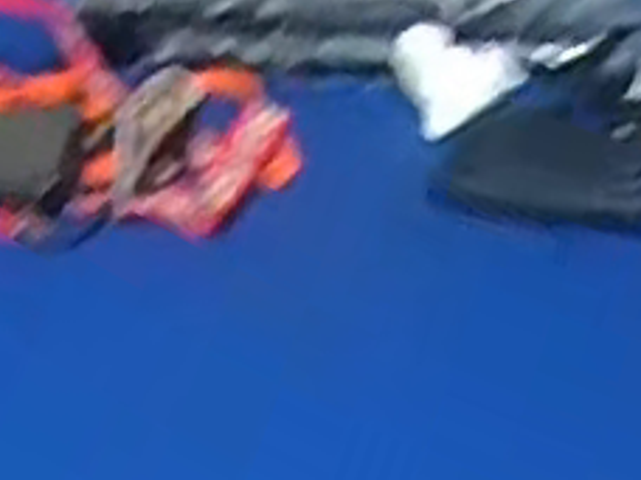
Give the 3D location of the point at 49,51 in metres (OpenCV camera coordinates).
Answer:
(-0.144, -0.100, 0.865)

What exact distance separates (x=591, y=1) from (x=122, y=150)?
0.861 ft

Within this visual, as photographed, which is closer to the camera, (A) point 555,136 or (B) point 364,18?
(A) point 555,136

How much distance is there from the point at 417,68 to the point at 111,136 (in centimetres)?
16.5

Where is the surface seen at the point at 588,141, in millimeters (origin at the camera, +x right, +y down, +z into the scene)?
(128, -47, 791)

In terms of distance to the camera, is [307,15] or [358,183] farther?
[307,15]

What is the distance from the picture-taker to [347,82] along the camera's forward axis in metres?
0.87

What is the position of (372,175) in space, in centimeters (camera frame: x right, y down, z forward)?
(2.6, -3.2, 81.1)

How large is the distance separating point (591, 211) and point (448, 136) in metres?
0.09

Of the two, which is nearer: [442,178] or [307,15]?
[442,178]

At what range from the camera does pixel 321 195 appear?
31.63 inches

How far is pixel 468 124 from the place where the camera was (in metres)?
0.83

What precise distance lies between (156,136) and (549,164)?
0.618 ft

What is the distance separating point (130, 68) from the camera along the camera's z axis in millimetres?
911

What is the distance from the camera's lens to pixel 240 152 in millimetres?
784

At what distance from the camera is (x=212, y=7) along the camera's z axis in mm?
903

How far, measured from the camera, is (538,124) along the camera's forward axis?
806mm

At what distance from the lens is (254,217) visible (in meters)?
0.80

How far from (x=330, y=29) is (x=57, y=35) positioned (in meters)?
0.15
